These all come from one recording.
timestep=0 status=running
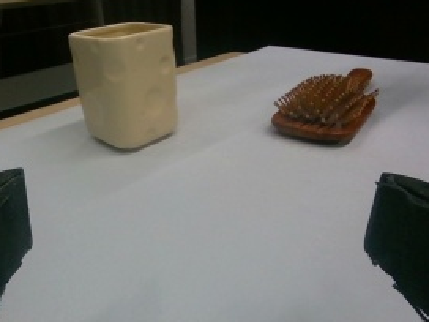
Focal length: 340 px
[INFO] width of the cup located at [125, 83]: 9.9 cm
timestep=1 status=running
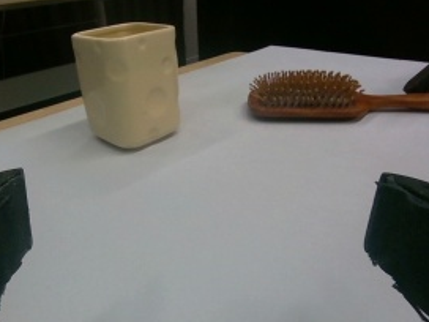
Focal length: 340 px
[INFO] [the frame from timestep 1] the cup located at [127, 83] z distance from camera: 31.3 cm
